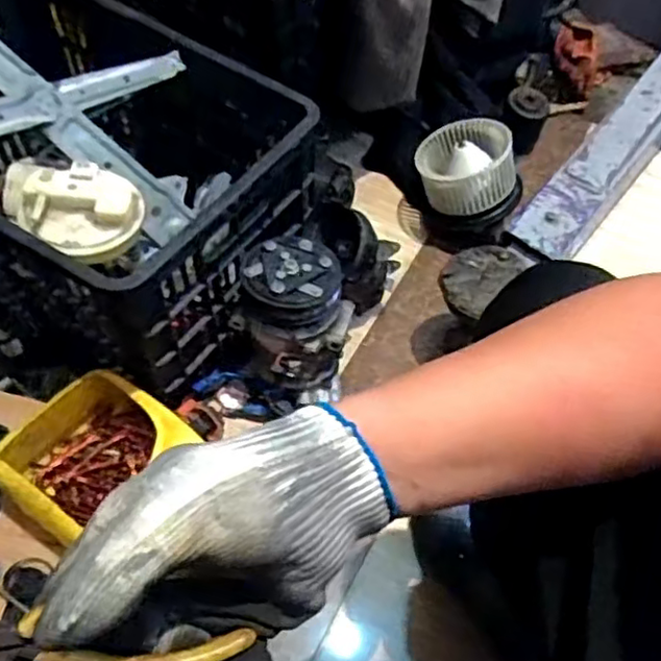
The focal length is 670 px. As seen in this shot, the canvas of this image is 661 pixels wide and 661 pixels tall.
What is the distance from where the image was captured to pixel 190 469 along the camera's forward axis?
0.808 feet

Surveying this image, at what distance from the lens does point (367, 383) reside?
3.143 feet

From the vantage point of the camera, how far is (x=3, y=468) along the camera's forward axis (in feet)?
2.461

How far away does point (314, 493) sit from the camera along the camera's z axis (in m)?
0.254

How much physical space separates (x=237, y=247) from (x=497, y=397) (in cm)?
56.4

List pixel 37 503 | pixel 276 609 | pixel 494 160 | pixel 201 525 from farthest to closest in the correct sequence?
pixel 494 160
pixel 37 503
pixel 276 609
pixel 201 525

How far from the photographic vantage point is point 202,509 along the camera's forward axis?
0.756ft

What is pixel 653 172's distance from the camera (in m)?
1.258

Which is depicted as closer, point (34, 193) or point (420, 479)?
point (420, 479)

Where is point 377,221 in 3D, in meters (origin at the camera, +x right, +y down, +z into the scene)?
(0.085, -0.170, 1.158)

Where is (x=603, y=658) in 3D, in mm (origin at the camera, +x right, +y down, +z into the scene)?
(162, 195, 359)

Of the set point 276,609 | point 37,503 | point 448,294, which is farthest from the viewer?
point 448,294

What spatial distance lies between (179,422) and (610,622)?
547mm

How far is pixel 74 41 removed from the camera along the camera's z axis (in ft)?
3.364

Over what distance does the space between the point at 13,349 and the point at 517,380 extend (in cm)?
82.0

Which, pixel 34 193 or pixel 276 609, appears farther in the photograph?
pixel 34 193

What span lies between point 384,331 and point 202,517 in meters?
0.807

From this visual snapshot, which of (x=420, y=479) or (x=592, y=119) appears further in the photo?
(x=592, y=119)

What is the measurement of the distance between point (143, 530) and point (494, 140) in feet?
3.203

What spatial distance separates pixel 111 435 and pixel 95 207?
0.266 meters

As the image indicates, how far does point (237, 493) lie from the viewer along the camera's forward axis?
23.6 centimetres

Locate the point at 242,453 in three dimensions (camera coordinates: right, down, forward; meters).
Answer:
(-0.032, 0.047, 0.253)

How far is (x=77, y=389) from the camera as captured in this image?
0.815 meters
